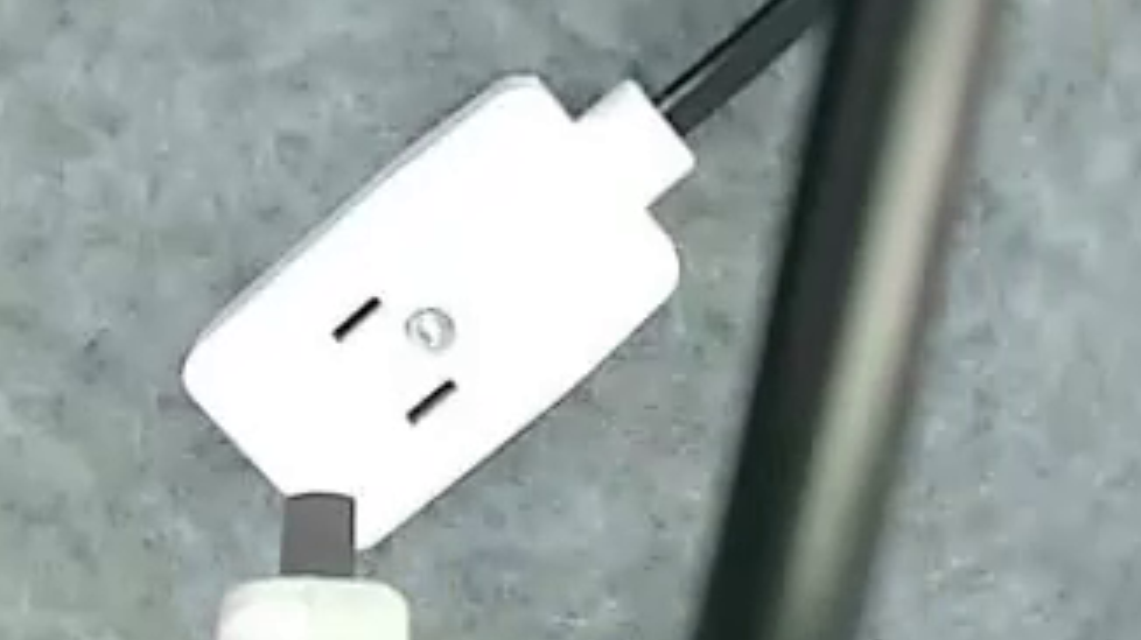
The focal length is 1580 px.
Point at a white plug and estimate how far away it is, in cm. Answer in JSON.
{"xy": [453, 302], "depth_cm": 16.8}
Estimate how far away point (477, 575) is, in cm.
20.3
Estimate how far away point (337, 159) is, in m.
0.180
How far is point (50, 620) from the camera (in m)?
0.206
